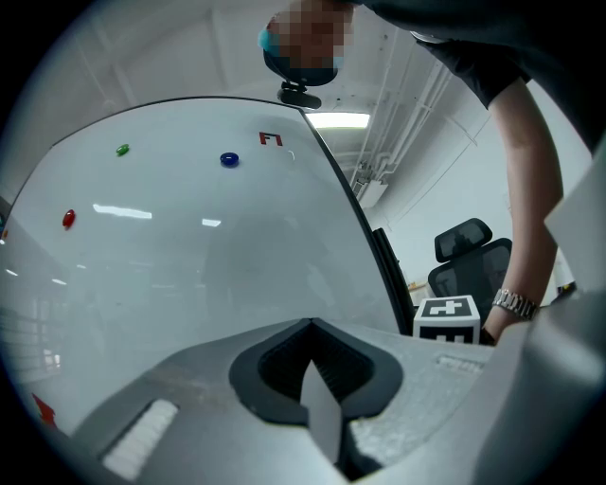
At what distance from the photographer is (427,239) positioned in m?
2.22

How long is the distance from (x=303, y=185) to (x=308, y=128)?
0.28 m

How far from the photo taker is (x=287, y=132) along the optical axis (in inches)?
12.28

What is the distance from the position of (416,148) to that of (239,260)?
3297 mm

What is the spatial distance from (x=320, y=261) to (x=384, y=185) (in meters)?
3.35

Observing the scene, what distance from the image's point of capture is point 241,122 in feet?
0.89

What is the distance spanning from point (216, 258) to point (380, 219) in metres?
3.83

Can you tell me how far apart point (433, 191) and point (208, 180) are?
306.7 centimetres

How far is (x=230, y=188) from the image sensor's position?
18.3 cm

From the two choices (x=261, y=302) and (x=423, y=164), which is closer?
(x=261, y=302)

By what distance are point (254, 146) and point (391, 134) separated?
2955 mm

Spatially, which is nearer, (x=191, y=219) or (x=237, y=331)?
(x=237, y=331)

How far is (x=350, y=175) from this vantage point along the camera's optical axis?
299.6 cm

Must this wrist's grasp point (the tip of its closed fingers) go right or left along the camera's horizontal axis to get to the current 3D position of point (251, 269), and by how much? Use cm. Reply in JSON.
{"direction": "left", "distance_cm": 6.8}

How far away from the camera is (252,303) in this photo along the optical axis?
0.14 m

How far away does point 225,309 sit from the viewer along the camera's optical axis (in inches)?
4.90

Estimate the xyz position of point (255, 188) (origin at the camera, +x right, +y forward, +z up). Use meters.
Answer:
(-0.075, 0.198, 0.083)

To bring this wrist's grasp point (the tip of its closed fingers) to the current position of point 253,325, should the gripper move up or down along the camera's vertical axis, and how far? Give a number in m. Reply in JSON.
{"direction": "down", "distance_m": 0.027}

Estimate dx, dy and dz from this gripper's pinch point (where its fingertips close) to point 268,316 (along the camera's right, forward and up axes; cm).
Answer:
(-4.6, 2.6, -2.1)

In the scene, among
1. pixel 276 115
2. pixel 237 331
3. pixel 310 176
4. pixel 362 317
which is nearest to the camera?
pixel 237 331

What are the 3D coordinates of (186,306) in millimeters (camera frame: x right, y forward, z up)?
(-118, 110, -61)

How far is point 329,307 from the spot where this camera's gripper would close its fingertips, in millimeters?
62

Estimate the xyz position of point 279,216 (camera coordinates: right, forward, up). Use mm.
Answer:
(-36, 193, 39)

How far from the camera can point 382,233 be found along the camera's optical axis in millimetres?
233

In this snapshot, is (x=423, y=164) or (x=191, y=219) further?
(x=423, y=164)

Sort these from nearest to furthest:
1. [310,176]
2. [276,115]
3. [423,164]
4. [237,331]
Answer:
[237,331] < [310,176] < [276,115] < [423,164]

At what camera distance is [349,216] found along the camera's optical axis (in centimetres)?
24.5
